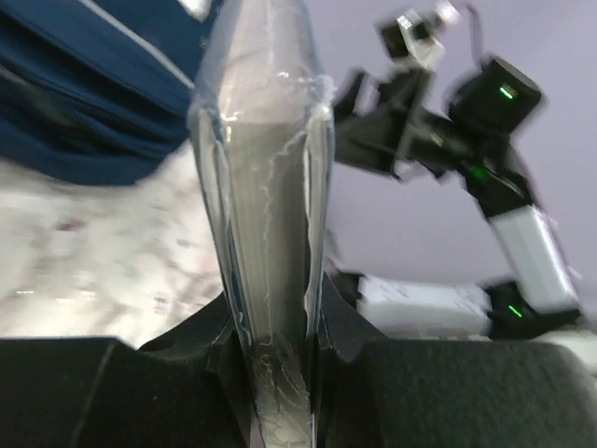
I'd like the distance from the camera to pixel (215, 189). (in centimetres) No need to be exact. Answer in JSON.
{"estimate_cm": 6}

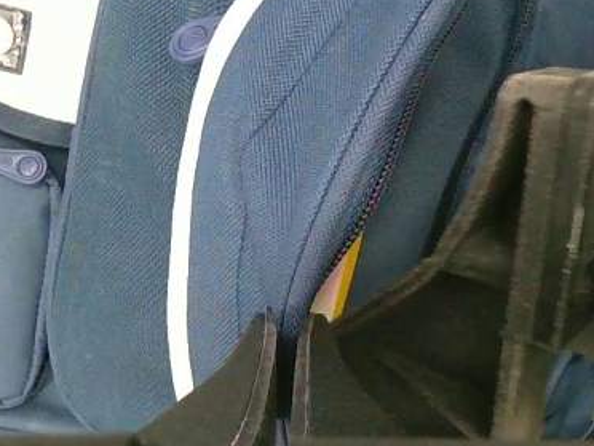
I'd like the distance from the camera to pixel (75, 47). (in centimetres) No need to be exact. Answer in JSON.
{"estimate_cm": 25}

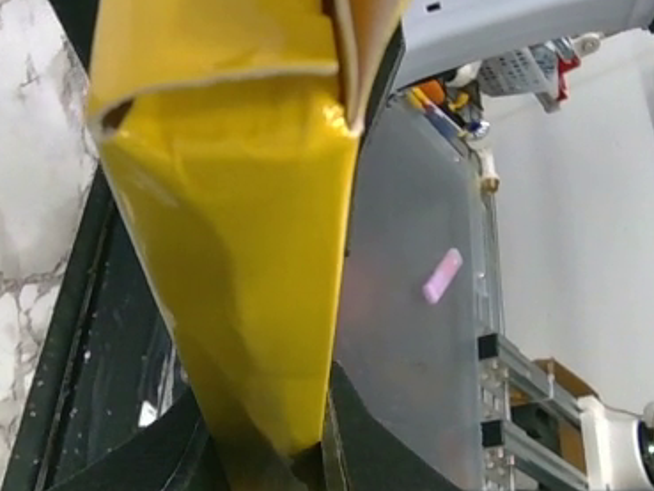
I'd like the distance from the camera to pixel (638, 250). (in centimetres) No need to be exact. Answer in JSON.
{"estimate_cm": 241}

